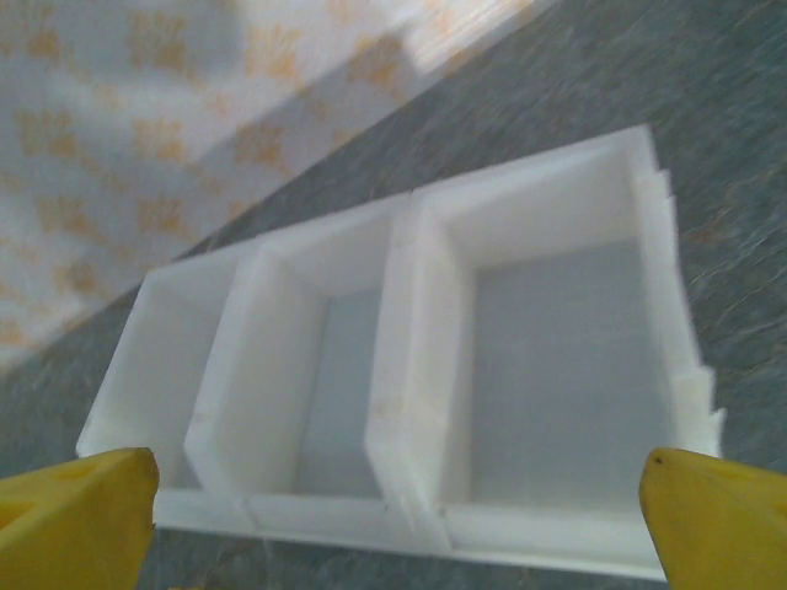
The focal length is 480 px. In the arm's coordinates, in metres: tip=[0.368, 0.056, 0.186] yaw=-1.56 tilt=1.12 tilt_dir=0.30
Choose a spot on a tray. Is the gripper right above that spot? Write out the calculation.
Tray: pixel (406, 369)
Going straight down, the gripper lands at: (568, 539)
Gap right in the picture: about -0.049 m
Gap up in the picture: about 0.068 m
Picture right, in the arm's axes = (cos(yaw), sin(yaw)) = (cos(-1.56), sin(-1.56)) = (0.011, -1.000)
Picture up, in the arm's axes = (-sin(yaw), cos(yaw)) = (1.000, 0.011)
Move = gap right * picture right + gap up * picture up = -0.049 * (0.011, -1.000) + 0.068 * (1.000, 0.011) = (0.067, 0.050) m
New position = tip + move = (0.368, 0.056) + (0.067, 0.050) = (0.435, 0.106) m
Length of the move = sqrt(0.067^2 + 0.050^2) = 0.084 m
Lined up (within 0.02 m)? 0.084 >= 0.02, so no
